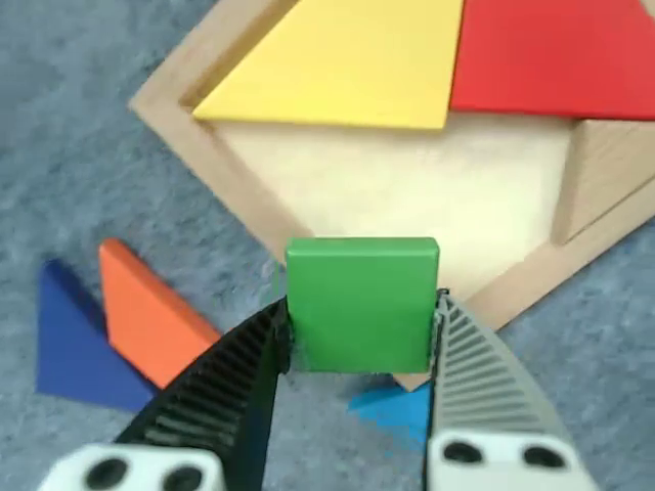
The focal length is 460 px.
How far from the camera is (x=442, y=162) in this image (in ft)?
0.419

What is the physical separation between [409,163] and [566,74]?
43 mm

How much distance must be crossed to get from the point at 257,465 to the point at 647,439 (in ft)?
0.446

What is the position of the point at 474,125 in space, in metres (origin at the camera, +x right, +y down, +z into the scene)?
(0.039, -0.032, 0.124)

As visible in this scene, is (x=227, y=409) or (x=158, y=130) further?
(x=158, y=130)

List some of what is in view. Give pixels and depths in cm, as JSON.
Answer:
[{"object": "green square", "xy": [360, 287], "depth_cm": 11.3}]

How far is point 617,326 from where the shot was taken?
141mm

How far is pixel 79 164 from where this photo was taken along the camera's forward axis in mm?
138

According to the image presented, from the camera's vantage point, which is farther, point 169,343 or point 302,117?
point 169,343

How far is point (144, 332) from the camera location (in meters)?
0.145

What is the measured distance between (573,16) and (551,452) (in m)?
0.097

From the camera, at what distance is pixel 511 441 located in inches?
3.04

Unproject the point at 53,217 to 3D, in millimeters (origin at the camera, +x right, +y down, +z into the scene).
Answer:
(-84, -9, 143)

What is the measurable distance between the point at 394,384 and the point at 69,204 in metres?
0.117

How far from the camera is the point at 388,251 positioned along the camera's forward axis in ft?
0.362

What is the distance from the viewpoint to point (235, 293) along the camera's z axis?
0.147 metres

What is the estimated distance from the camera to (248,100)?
0.121 meters
